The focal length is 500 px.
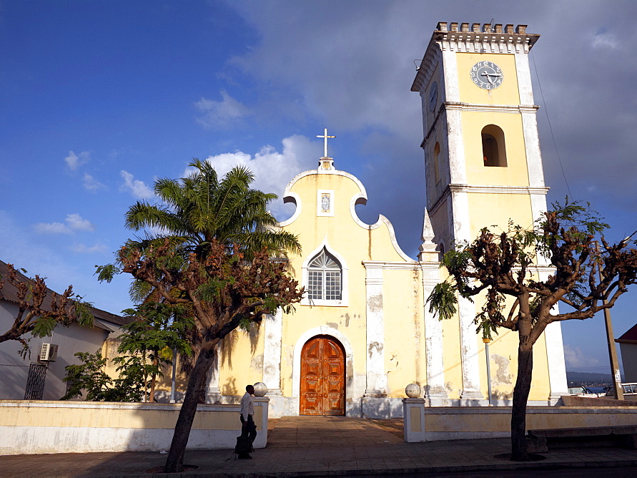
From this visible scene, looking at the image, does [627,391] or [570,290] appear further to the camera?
[627,391]

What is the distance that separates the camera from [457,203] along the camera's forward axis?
1962 centimetres

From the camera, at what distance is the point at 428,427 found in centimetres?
1251

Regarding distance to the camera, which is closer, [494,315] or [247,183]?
[494,315]

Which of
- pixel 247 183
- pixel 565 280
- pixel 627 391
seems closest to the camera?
pixel 565 280

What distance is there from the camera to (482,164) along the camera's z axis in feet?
67.0

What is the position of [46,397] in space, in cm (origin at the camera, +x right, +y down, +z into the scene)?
(-984, 572, 1788)

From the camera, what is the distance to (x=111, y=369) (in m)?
18.6

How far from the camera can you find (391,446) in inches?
469

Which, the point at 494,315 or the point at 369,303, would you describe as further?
the point at 369,303

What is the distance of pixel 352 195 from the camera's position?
1919cm

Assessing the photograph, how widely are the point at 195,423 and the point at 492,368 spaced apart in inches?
428

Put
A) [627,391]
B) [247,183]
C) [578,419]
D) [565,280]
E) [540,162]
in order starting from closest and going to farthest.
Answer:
1. [565,280]
2. [578,419]
3. [247,183]
4. [540,162]
5. [627,391]

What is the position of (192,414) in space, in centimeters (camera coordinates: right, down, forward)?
(-244, 340, 963)

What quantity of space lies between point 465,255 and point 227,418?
22.3 feet

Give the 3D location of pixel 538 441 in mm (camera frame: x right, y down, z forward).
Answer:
(4591, 4214, 10493)

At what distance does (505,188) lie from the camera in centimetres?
2001

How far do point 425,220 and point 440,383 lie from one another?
5974 millimetres

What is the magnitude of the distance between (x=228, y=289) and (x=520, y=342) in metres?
6.13

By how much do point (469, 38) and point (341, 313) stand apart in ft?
44.7

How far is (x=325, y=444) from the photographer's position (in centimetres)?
1213

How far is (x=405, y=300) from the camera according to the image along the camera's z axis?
18.0m

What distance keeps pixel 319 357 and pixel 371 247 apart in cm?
443
